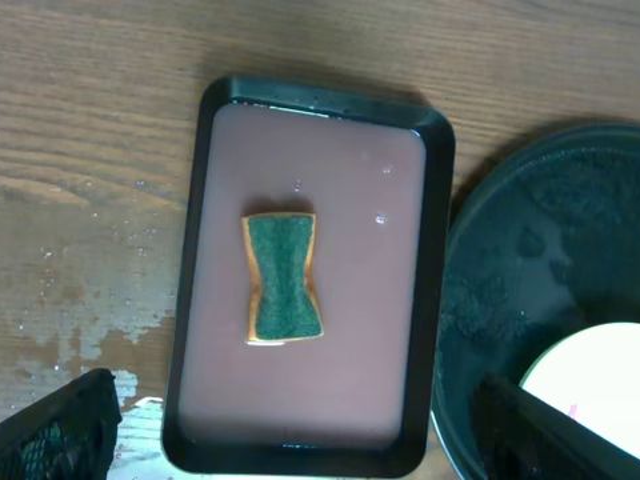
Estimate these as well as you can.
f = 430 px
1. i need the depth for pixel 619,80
~0.407 m
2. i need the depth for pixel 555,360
~0.368 m
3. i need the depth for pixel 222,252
~0.324 m
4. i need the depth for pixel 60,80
~0.306 m
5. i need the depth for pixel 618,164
~0.395 m
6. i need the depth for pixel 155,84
~0.320 m
